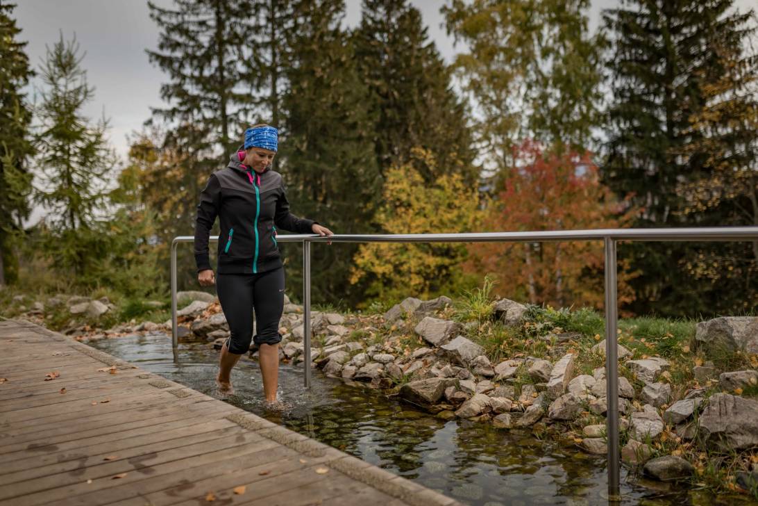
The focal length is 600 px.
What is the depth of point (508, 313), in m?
5.617
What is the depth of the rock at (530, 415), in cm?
397.5
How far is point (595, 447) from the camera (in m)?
3.453
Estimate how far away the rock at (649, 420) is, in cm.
349.6
